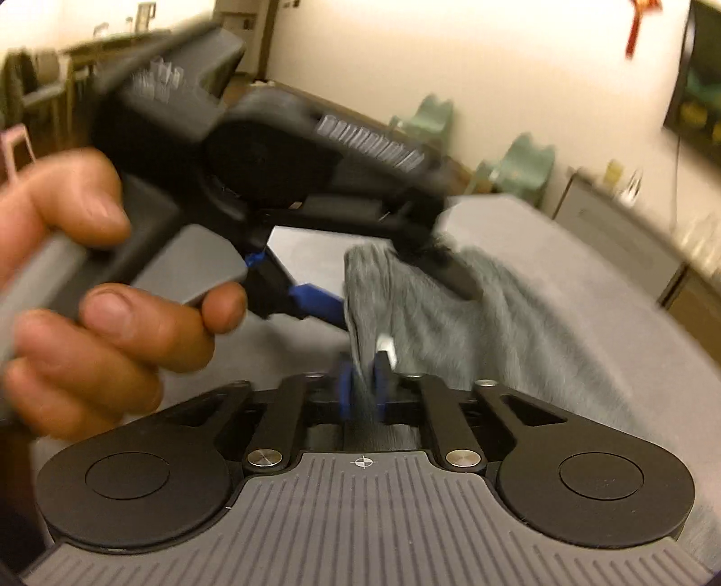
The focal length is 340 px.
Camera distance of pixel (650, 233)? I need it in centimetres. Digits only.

97.4

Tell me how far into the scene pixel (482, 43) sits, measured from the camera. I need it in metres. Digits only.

1.642

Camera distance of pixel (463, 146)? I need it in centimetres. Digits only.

200.9

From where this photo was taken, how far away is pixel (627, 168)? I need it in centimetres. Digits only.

122.1

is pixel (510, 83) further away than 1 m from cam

Yes.

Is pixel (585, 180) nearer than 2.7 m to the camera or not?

Yes.

